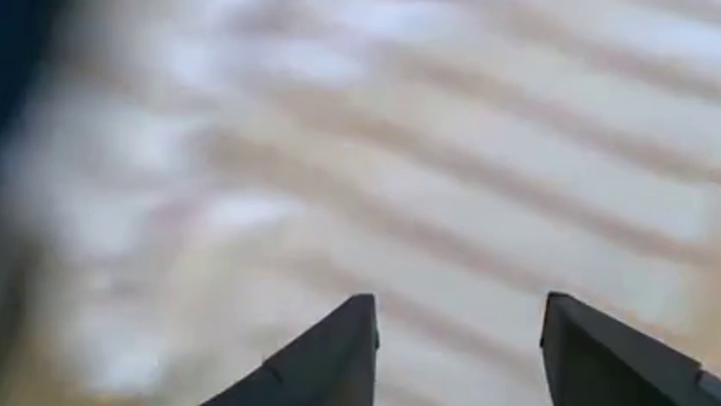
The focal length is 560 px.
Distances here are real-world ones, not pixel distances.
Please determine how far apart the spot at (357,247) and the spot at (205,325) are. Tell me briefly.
approx 3.0 inches
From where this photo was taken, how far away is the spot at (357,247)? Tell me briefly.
Roughly 9.3 inches.
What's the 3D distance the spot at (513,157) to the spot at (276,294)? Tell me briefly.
Roughly 4.5 inches.
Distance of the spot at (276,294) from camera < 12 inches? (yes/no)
Yes
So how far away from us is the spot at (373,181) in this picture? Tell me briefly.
Roughly 9.4 inches.
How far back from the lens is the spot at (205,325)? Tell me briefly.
Roughly 9.7 inches from the viewpoint.
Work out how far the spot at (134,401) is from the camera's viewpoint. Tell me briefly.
I'd say 9.8 inches.
